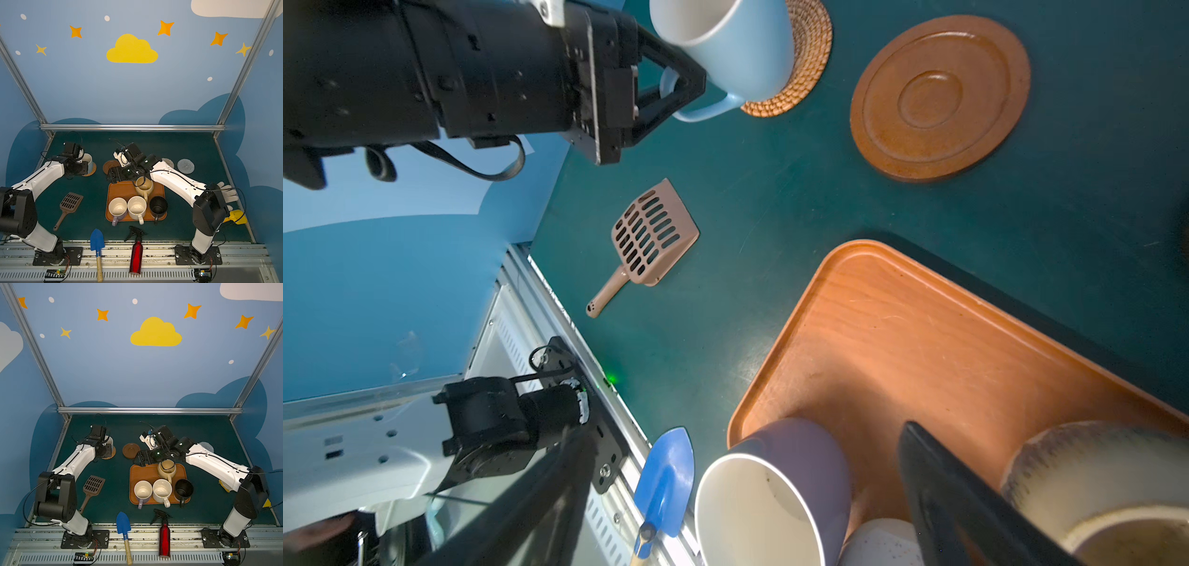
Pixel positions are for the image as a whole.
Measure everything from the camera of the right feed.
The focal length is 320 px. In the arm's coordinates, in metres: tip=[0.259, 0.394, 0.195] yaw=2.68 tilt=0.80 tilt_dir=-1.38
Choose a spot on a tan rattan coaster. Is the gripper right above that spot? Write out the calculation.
Tan rattan coaster: pixel (807, 53)
Where the gripper would land: (857, 361)
Error right in the picture ≈ -0.029 m
Error up in the picture ≈ 0.250 m
Picture right, in the arm's axes = (cos(yaw), sin(yaw)) = (cos(2.68), sin(2.68)) = (-0.895, 0.445)
Picture up, in the arm's axes = (-sin(yaw), cos(yaw)) = (-0.445, -0.895)
Move = error right × picture right + error up × picture up = -0.029 × (-0.895, 0.445) + 0.250 × (-0.445, -0.895) = (-0.085, -0.237) m
Goal = tip + move = (0.259, 0.394) + (-0.085, -0.237) = (0.174, 0.157) m
Length of the move = √((-0.085)² + (-0.237)²) = 0.252 m
Lined up (within 0.02 m)? 0.252 ≥ 0.02, so no
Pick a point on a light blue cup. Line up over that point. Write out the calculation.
Light blue cup: pixel (738, 44)
Where the gripper would land: (857, 361)
Error right in the picture ≈ -0.043 m
Error up in the picture ≈ 0.197 m
Picture right, in the arm's axes = (cos(yaw), sin(yaw)) = (cos(2.68), sin(2.68)) = (-0.895, 0.445)
Picture up, in the arm's axes = (-sin(yaw), cos(yaw)) = (-0.445, -0.895)
Move = error right × picture right + error up × picture up = -0.043 × (-0.895, 0.445) + 0.197 × (-0.445, -0.895) = (-0.049, -0.195) m
Goal = tip + move = (0.259, 0.394) + (-0.049, -0.195) = (0.210, 0.199) m
Length of the move = √((-0.049)² + (-0.195)²) = 0.201 m
Already lined up (within 0.02 m)? 0.201 ≥ 0.02, so no
